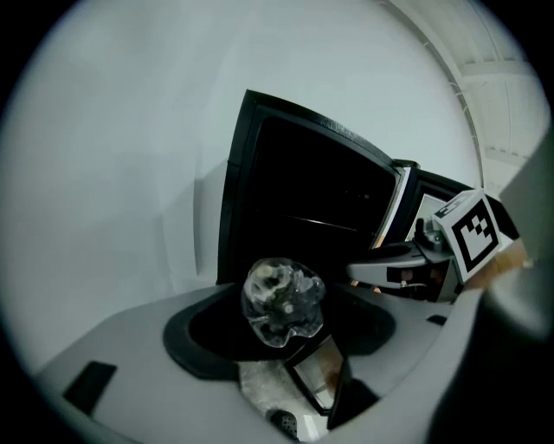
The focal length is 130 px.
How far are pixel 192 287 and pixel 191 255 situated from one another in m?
0.221

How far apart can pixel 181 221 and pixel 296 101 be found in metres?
0.681

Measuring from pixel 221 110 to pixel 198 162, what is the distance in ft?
0.717

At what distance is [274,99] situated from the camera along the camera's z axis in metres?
0.149

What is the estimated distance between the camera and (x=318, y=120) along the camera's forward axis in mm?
170

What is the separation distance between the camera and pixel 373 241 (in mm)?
289

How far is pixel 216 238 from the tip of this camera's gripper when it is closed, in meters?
0.573

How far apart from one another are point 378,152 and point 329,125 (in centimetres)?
12.4

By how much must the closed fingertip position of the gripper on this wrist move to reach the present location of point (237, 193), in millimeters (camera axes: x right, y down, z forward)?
(-74, -94, 84)

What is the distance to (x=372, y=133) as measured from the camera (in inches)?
20.25

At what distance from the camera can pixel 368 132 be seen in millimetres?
511

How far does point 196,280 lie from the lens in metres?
0.578

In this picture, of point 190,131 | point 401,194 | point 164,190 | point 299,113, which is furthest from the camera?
point 164,190

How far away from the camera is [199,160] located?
1.404 feet

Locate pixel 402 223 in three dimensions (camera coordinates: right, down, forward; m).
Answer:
(0.274, 0.008, 0.230)

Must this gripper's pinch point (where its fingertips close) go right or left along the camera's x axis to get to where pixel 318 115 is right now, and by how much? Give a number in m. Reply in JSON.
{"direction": "right", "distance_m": 0.052}

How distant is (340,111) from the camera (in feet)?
1.502

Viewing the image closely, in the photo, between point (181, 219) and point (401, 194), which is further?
point (181, 219)

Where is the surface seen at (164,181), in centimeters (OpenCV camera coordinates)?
(-44.4, -14.6, 39.0)

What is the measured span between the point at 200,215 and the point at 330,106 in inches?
29.50

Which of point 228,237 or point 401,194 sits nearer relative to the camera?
point 228,237

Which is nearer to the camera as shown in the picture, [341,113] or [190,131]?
[190,131]

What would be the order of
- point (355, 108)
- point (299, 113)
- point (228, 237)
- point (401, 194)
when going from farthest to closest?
point (355, 108) > point (401, 194) > point (228, 237) > point (299, 113)

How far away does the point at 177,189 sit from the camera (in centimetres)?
41.5

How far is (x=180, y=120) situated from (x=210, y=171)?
22.4 cm

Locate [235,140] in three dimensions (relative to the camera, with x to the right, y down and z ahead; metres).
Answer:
(-0.065, -0.114, 0.164)
